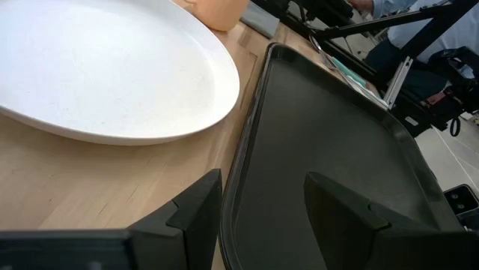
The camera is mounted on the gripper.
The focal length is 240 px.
<question>Relative to the camera, is the tray at column 307, row 122 closer or farther than the white plate at column 118, row 72? Format: JSON</question>
<answer>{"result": "farther"}</answer>
<question>From the camera's perspective, does the tray at column 307, row 122 sit right or left of the hand? Format: JSON</question>
<answer>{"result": "right"}</answer>
<question>If the goal is clearance from the white plate at column 118, row 72, is the correct sideways move for the gripper right or left? Format: JSON</question>
<answer>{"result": "right"}</answer>
<question>Which way, up or down in the image, would the white plate at column 118, row 72 have to slide to end up at the tray at column 307, row 122? Format: JSON</question>
<answer>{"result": "down"}</answer>
